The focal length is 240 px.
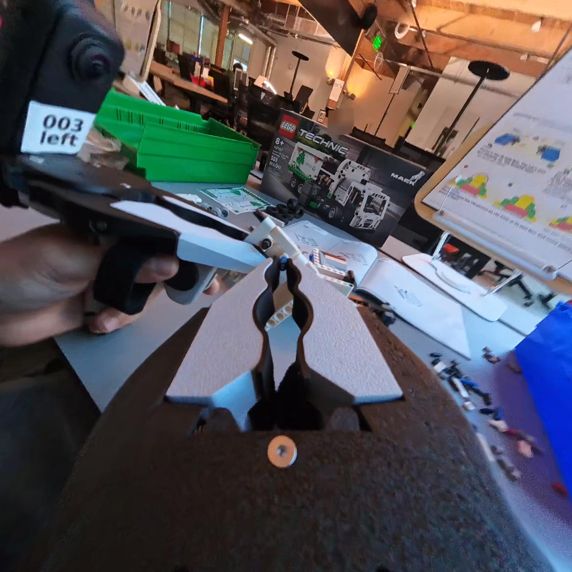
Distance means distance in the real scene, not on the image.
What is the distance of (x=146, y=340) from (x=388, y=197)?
55.4 cm

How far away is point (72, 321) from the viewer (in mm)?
185

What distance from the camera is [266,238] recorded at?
0.16m

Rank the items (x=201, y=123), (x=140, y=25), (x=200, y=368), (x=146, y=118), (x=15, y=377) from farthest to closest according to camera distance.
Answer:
(x=140, y=25) > (x=201, y=123) > (x=146, y=118) > (x=15, y=377) > (x=200, y=368)

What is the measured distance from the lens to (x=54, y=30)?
4.35 inches

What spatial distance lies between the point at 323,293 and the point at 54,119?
183mm

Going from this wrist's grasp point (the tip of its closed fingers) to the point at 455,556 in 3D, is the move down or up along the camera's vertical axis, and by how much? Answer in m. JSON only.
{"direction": "down", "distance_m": 0.057}

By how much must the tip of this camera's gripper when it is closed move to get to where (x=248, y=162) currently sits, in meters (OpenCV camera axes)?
(-0.095, -0.298, 0.456)

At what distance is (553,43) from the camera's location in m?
3.87

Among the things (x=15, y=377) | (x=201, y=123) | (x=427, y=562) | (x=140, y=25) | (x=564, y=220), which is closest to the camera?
(x=427, y=562)

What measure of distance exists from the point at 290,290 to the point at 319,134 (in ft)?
1.77

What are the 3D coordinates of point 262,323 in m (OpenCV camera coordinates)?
(-0.010, 0.016, 0.105)

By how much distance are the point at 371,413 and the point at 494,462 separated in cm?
28.1

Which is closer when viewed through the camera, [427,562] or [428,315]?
[427,562]

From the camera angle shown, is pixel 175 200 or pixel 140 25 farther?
pixel 140 25

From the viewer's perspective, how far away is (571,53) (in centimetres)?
46.5

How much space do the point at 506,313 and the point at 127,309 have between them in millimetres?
715

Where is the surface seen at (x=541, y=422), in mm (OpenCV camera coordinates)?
(315, 168, 296)

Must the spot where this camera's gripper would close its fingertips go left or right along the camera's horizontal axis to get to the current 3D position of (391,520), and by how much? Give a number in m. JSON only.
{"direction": "right", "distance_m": 0.019}

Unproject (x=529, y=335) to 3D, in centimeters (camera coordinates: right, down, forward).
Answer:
(40.2, 8.2, 39.6)

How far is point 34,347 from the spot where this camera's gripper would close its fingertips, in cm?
35.5

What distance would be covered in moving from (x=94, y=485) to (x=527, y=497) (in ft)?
1.10

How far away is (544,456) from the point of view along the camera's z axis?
0.26 meters

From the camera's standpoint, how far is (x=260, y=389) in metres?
0.07

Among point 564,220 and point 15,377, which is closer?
point 15,377

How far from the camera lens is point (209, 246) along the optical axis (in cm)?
14.1

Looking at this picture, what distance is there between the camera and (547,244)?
40.8cm
